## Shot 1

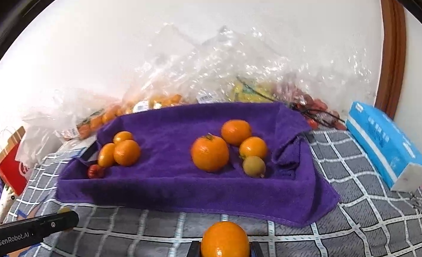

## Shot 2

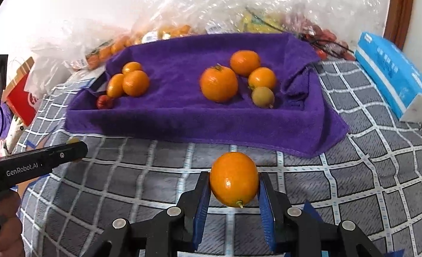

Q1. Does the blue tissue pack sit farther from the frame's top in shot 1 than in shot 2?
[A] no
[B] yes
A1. B

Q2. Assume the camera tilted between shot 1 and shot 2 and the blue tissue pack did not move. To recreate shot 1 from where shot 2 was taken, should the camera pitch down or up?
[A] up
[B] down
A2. A

